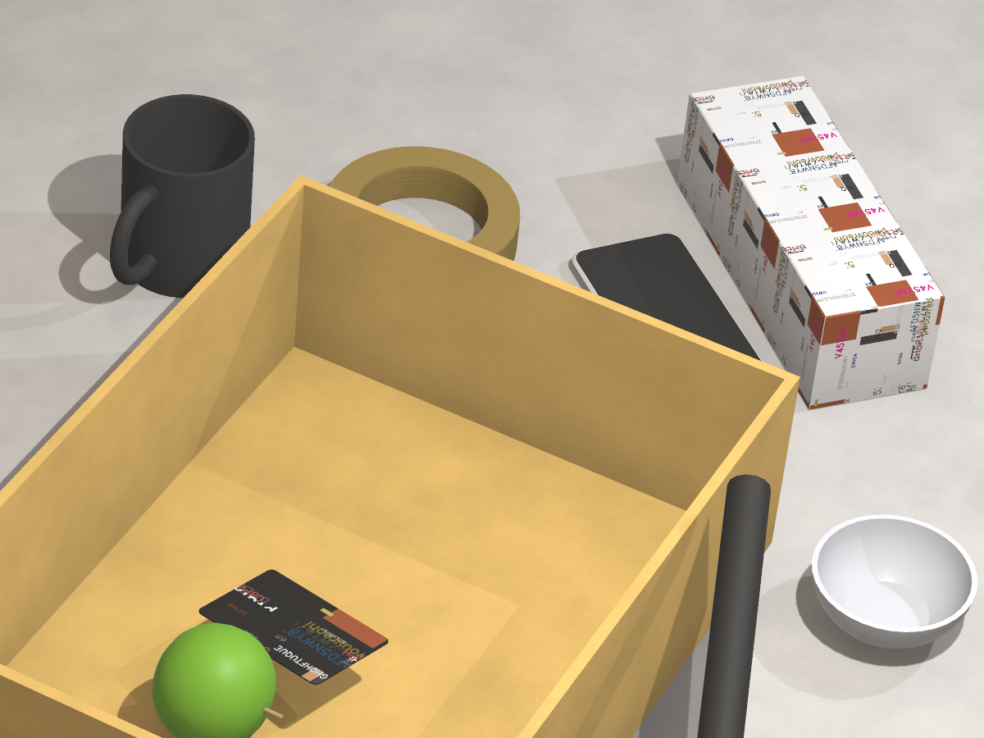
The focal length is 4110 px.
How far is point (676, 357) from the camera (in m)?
2.16
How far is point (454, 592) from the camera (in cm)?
216.5
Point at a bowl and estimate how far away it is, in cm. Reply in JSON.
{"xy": [893, 580], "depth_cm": 219.6}
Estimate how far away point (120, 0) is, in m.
2.53
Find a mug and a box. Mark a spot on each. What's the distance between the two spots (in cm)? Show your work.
Mug: pixel (181, 191), depth ≈ 227.7 cm
Box: pixel (809, 242), depth ≈ 230.0 cm
Difference in the image plane ≈ 35.0 cm
Depth difference = 230.0 - 227.7 = 2.3 cm
Total distance = √(difference in the image plane² + depth difference²) = √(35.0² + 2.3²) = 35.1 cm
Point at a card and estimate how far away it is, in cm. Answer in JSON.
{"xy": [295, 626], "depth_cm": 209.1}
